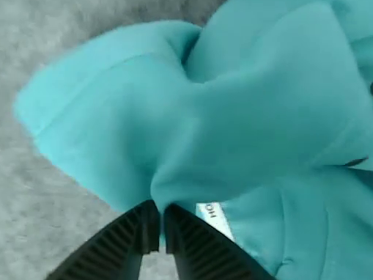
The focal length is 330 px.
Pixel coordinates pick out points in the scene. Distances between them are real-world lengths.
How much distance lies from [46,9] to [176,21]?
73 millimetres

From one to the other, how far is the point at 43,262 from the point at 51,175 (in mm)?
49

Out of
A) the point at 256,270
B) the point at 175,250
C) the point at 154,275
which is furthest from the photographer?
the point at 154,275

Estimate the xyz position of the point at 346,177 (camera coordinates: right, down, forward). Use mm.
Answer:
(69, 16, 144)

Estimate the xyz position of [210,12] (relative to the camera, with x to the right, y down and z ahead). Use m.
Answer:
(0.011, -0.060, 0.159)

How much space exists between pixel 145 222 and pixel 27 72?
4.39 inches

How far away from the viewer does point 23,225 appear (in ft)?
0.588

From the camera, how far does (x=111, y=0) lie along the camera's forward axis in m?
0.166

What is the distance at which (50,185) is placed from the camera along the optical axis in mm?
176

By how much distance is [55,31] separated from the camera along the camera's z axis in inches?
6.74

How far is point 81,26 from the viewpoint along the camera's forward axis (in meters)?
0.169

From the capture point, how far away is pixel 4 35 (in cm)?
17.5

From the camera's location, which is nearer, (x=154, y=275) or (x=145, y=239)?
(x=145, y=239)

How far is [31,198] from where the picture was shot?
0.178m

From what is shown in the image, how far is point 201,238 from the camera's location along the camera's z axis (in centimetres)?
10.5

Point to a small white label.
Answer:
(212, 215)

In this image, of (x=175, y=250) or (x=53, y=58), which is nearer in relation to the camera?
(x=175, y=250)
